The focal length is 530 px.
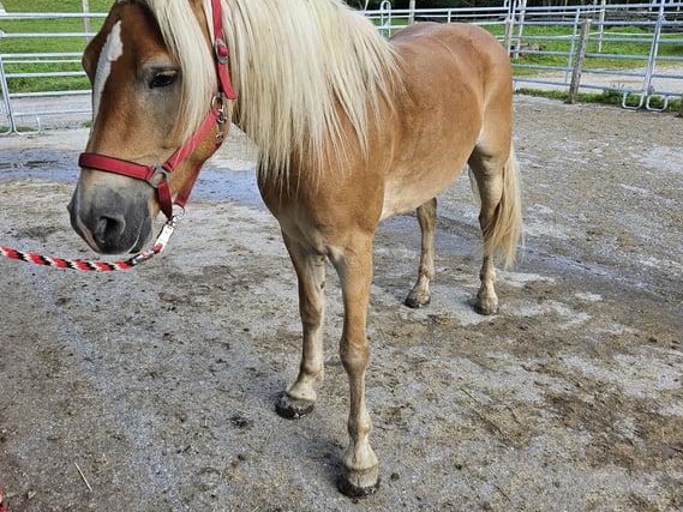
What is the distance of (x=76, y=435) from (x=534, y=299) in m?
2.65

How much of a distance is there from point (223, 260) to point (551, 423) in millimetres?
2485

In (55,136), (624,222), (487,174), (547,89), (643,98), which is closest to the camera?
(487,174)

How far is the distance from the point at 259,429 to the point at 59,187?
14.3 feet

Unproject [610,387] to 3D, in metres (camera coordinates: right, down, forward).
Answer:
(1.27, 0.62, 2.54)

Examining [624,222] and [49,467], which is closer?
[49,467]

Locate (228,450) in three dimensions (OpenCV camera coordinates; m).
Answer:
(-0.47, 0.80, 2.19)

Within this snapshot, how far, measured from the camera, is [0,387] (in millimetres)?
2495

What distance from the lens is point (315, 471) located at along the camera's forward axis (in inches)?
83.2

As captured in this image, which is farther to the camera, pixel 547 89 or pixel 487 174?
pixel 547 89

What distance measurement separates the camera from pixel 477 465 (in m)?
2.10

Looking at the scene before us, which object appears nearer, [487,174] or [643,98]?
[487,174]

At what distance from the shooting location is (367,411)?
2.19 metres

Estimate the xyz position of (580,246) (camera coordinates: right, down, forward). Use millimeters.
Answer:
(1821, -73, 4082)

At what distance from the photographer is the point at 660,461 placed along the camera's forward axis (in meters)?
2.10

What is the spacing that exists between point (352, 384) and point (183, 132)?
3.85 ft

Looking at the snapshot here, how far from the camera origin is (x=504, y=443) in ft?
7.26

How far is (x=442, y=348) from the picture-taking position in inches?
114

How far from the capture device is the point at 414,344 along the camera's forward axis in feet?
9.60

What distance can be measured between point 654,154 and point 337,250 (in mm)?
5840

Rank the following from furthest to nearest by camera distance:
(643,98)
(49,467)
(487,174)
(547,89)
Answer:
(547,89), (643,98), (487,174), (49,467)

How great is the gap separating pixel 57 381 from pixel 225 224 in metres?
2.21

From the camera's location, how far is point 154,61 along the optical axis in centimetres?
141
